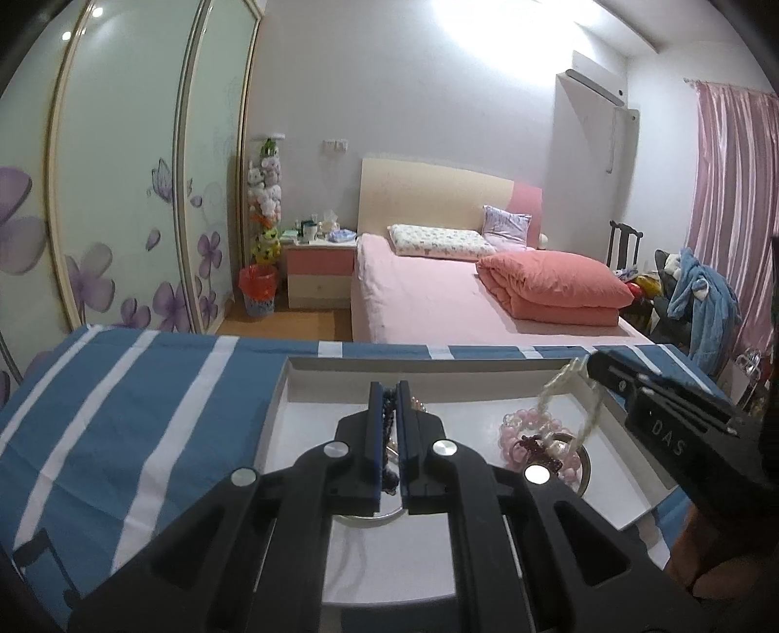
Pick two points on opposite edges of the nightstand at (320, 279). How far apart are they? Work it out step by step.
Actual span: about 45.1 cm
Opposite edges: (320, 239), (321, 308)
Span in the image = sqrt((321 - 320)^2 + (308 - 239)^2) = 69 px
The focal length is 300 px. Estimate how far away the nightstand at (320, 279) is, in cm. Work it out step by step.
Depth = focal length * actual span / span in the image = 300 * 45.1 / 69 = 196.1 cm
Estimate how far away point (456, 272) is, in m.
1.575
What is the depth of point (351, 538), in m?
0.149
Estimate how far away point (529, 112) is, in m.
1.802
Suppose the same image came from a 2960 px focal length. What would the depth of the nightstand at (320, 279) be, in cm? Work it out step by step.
Depth = focal length * actual span / span in the image = 2960 * 45.1 / 69 = 1934.7 cm
